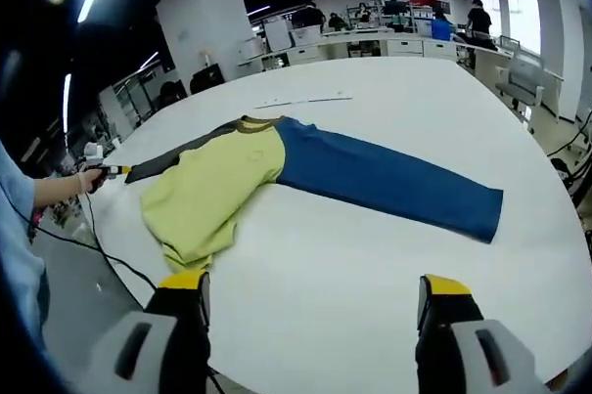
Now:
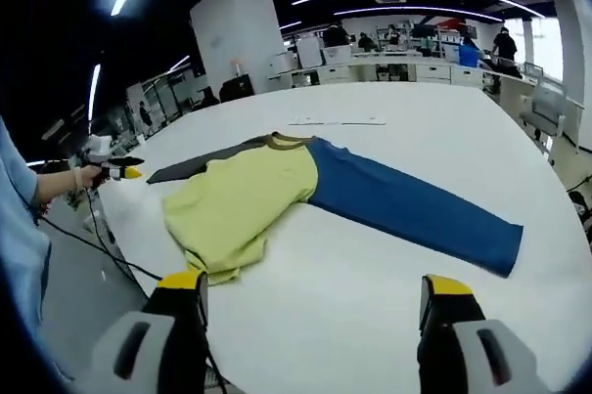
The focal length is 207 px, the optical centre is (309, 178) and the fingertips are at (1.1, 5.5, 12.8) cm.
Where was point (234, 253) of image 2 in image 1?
[206, 241]
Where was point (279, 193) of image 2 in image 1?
[247, 175]
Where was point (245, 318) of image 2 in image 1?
[222, 304]
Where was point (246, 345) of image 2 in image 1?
[225, 332]
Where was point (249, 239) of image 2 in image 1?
[219, 224]
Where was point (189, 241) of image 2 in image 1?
[164, 234]
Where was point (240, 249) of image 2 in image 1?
[211, 236]
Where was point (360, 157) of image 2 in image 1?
[328, 133]
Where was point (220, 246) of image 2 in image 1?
[193, 236]
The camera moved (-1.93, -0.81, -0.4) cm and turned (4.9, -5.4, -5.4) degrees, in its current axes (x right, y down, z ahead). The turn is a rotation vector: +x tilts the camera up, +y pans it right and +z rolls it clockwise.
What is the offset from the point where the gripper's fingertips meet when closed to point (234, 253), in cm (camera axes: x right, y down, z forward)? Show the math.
Same point in image 1: (206, 241)
Lens distortion: too large to triangulate
Estimated depth: about 22.4 cm
Right of the camera: about -9.0 cm
Down from the camera: about 9.0 cm
From the fingertips = (right, down, depth) - fingertips = (-9.0, 9.0, 22.4) - (1.1, 5.5, 12.8) = (-10.1, 3.5, 9.6) cm
Would closing now pinch that exact spot? no
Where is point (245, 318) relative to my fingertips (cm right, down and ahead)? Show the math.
Same point in image 1: (222, 304)
Lens distortion: too large to triangulate
Estimated depth: about 17.0 cm
Right of the camera: about -6.7 cm
Down from the camera: about 14.4 cm
From the fingertips = (right, down, depth) - fingertips = (-6.7, 14.4, 17.0) - (1.1, 5.5, 12.8) = (-7.8, 8.9, 4.2) cm
Would closing now pinch that exact spot? no
